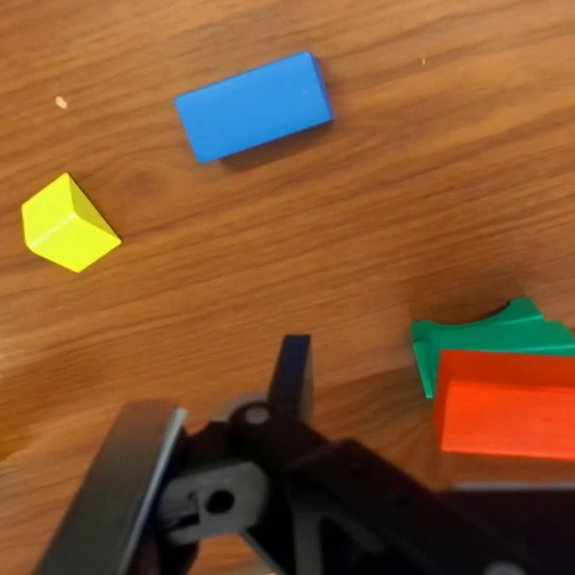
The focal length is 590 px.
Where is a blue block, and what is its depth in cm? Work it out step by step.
Position in the image: (263, 105)
Endpoints: (185, 131), (323, 84)
Apparent size = sqrt((323 - 185)^2 + (131 - 84)^2) = 146 px
True size: about 6.2 cm
Distance = focal length * true size / apparent size = 590 * 6.2 / 146 = 25.1 cm
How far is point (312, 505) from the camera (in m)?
0.091
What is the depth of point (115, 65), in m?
0.271
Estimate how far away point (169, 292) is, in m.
0.300
